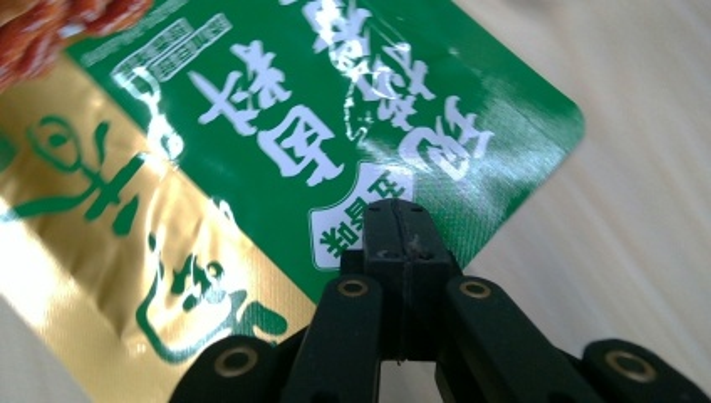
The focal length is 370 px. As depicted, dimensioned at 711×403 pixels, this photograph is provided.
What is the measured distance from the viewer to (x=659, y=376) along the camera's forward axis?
52 mm

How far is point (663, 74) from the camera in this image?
0.14 m

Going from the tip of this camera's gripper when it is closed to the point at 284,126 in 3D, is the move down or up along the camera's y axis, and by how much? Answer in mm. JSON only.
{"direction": "up", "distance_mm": 34}

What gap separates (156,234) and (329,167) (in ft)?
0.21

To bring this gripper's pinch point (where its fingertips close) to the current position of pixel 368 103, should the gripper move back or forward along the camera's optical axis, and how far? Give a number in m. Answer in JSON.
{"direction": "forward", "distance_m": 0.024}

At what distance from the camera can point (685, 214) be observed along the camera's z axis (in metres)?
0.13

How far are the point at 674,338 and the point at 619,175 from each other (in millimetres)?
57

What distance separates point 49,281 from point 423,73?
15.0 cm

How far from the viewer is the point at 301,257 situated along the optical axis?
0.409ft

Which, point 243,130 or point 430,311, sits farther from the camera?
point 243,130

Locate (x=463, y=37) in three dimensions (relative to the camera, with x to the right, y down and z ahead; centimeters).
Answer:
(4.2, -6.4, 14.2)

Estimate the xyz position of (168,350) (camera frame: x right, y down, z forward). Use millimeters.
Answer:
(-61, 49, 118)

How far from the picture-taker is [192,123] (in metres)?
0.13

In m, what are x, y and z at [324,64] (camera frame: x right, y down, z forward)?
(-0.012, -0.052, 0.138)

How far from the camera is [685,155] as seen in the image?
13.3 centimetres

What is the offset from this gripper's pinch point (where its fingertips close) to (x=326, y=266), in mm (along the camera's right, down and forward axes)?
(-18, 15, 9)

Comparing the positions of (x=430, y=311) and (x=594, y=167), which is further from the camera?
(x=594, y=167)

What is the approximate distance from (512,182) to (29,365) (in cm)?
17.2

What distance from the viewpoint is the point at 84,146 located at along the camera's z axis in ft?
0.43

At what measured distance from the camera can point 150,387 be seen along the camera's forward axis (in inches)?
4.57

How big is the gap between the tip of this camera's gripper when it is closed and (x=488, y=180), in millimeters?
46

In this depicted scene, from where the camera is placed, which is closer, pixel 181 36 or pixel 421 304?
pixel 421 304

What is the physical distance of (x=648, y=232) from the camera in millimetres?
127

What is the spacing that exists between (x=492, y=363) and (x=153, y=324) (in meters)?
0.11

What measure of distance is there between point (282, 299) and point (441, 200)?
0.07 m
